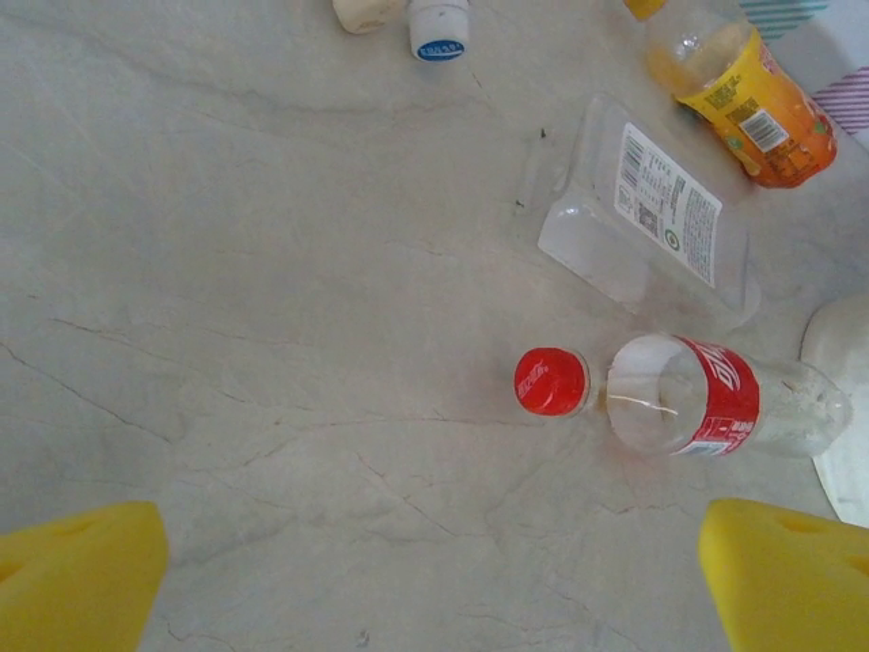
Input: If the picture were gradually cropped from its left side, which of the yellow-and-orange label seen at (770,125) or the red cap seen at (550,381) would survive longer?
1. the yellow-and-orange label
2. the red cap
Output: 1. the yellow-and-orange label
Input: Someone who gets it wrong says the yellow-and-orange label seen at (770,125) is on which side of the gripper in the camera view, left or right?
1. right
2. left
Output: 2. left
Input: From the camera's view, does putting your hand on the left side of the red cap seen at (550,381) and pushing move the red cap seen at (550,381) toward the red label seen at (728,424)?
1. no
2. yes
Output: 2. yes
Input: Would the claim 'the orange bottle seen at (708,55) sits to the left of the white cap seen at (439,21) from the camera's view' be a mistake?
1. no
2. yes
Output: 2. yes
